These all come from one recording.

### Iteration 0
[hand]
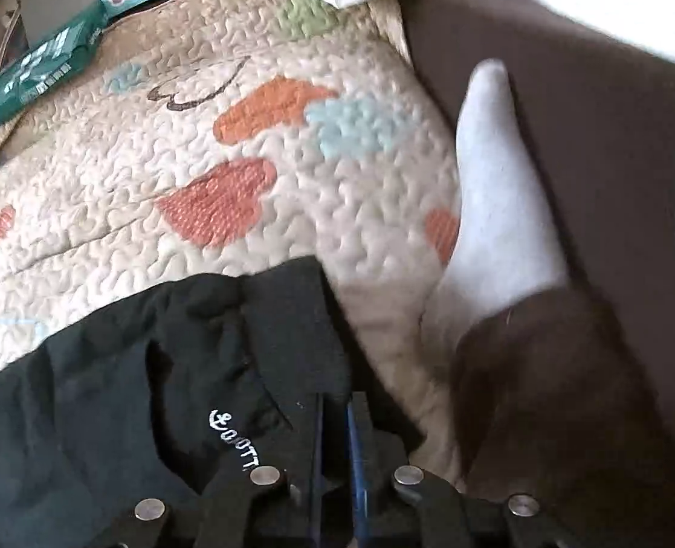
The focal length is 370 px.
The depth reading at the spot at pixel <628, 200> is 13 cm.
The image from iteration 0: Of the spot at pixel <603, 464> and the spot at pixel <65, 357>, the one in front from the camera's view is the spot at pixel <603, 464>.
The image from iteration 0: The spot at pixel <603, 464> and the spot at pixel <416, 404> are 11 cm apart.

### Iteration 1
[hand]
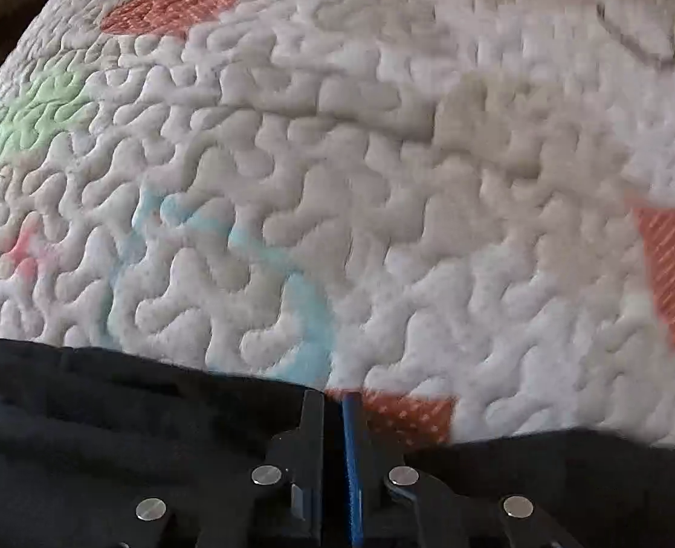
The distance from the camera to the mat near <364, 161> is 14 cm.
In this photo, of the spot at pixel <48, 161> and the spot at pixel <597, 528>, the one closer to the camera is the spot at pixel <597, 528>.
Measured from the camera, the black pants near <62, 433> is 10 cm away.
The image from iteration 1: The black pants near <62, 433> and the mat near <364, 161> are 16 cm apart.
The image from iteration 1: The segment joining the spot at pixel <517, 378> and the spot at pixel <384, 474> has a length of 7 cm.

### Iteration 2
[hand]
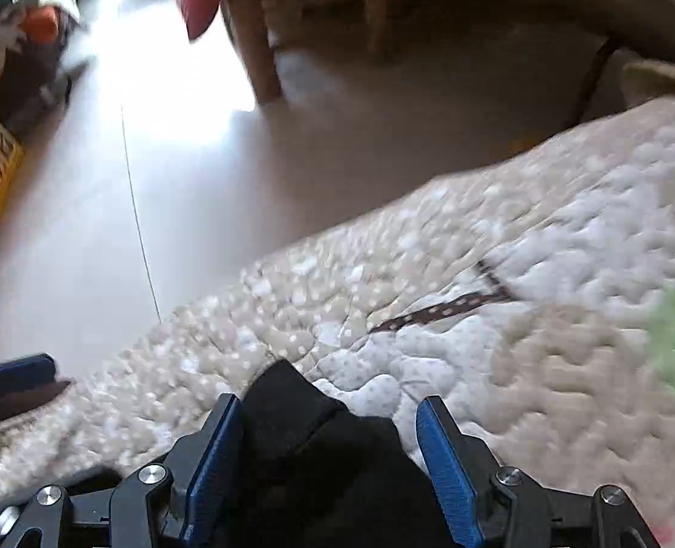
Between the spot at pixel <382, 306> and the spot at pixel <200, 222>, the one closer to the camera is the spot at pixel <382, 306>.
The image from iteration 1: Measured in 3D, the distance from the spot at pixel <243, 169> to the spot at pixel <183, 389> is 9 cm.
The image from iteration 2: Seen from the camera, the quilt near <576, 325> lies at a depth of 12 cm.
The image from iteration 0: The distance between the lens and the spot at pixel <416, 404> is 20 cm.
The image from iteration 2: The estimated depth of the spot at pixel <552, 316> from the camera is 13 cm.
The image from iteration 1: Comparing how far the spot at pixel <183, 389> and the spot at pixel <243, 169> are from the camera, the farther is the spot at pixel <243, 169>.
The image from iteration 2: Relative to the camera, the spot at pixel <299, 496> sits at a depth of 9 cm.
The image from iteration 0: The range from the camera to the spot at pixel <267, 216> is 25 cm.
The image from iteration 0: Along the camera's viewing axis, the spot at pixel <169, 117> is 33 cm out.
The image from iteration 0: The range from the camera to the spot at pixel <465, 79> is 26 cm.
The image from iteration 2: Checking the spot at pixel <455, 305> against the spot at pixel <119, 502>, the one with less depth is the spot at pixel <119, 502>.
